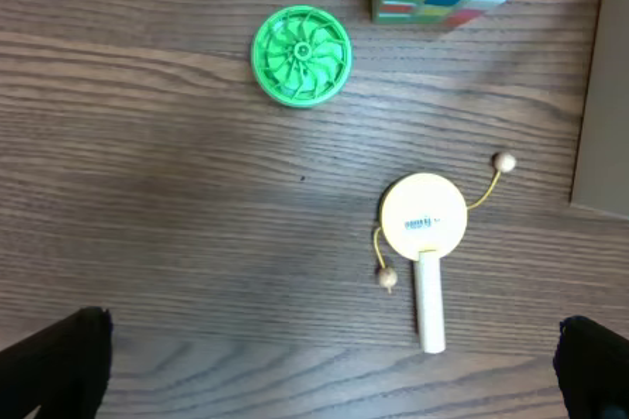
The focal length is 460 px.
(1) Suppose two copies of the white handle at (430, 304) slid sideways at the same speed in opposite directions. Which way, left or right, is the one that exits the photo first going? Return JSON.
Solution: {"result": "right"}
(2) Is pulling the white handle at (430, 304) to the left in the photo a way to move it away from the green disc at (302, 54)? Return JSON.
Solution: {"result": "no"}
